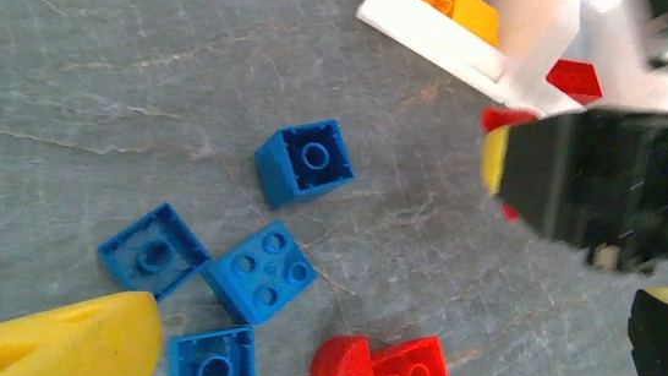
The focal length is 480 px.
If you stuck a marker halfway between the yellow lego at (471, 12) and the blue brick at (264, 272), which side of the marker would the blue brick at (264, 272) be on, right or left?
left
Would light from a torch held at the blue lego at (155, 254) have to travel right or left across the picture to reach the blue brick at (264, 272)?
right
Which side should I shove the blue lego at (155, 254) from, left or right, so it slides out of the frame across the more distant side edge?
left
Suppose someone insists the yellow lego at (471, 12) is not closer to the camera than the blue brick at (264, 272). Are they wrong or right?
right
